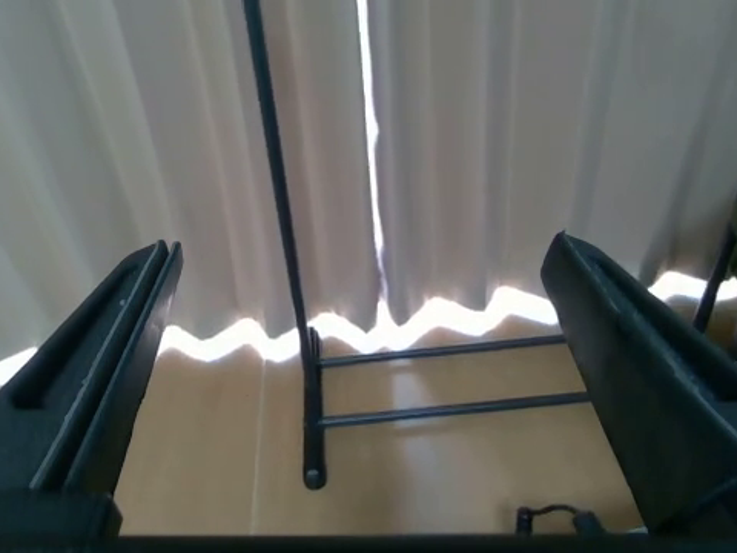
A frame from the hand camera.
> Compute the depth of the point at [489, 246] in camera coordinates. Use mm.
1096 millimeters or so.
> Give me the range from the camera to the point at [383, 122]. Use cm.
About 90.7 centimeters from the camera.
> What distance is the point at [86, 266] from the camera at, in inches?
Estimated at 39.9 inches.
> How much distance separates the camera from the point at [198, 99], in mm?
About 869 millimeters.
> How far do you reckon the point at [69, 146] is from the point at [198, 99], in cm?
That's roughly 26.4 centimeters.
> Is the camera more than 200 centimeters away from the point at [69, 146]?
no
